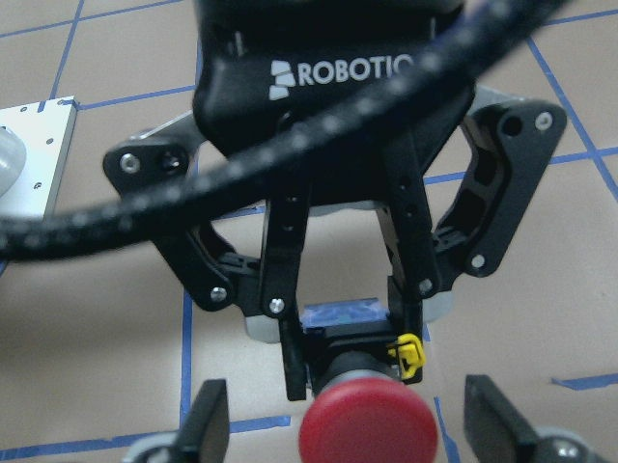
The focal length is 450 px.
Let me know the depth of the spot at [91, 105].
Roughly 0.685 m
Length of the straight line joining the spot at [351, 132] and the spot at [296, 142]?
Roughly 0.013 m
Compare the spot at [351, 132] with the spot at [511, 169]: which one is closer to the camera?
The spot at [351, 132]
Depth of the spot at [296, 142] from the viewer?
Roughly 0.102 m
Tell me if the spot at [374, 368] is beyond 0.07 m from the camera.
Yes
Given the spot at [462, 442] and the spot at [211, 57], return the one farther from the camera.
The spot at [462, 442]
